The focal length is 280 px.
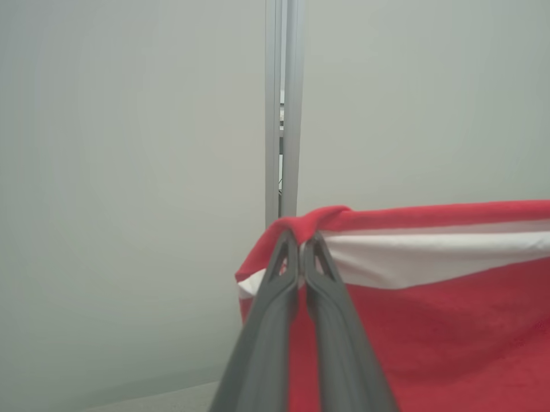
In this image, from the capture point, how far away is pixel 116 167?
413 millimetres

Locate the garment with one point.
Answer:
[483, 309]

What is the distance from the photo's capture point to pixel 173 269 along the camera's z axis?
48.5 cm

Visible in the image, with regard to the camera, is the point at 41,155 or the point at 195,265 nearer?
the point at 41,155

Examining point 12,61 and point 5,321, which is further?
point 5,321

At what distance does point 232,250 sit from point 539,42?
0.726 metres

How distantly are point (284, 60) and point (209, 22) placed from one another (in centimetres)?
11.1

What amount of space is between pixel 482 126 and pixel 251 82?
0.465 meters

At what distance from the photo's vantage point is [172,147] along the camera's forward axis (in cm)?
42.3

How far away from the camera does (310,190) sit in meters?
0.495

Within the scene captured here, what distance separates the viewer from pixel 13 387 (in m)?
0.485

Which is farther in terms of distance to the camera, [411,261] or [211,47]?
[211,47]

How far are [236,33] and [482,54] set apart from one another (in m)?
0.441

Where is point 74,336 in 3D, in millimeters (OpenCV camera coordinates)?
(-331, 217, 480)

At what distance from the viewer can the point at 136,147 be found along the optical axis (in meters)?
0.411

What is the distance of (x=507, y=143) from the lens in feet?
1.834

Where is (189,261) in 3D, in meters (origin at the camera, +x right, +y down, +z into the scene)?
(-0.142, 0.093, 0.486)

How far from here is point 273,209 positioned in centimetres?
49.2
